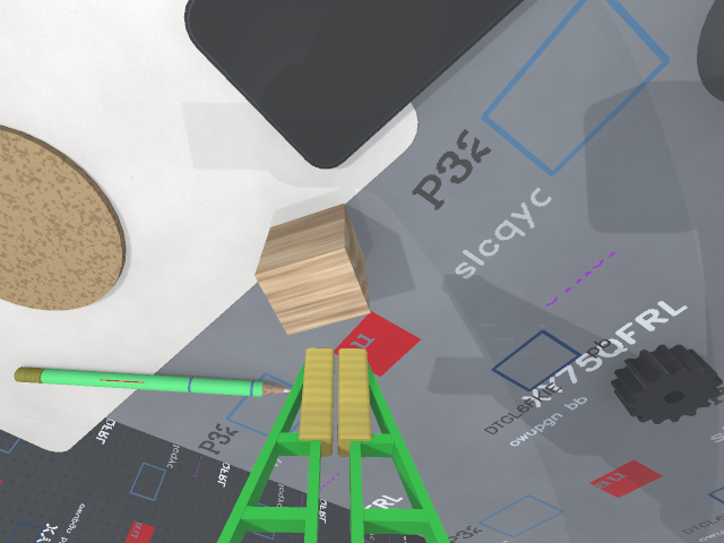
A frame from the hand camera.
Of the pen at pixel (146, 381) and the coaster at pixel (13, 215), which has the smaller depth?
the coaster
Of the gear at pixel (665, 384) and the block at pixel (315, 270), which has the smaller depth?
the block
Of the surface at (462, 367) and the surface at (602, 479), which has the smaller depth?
the surface at (462, 367)
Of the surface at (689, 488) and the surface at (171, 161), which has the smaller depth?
the surface at (171, 161)
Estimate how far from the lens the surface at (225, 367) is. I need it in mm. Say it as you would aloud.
two hundred eighteen millimetres
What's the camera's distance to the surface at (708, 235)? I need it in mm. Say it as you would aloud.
one hundred eighty-five millimetres
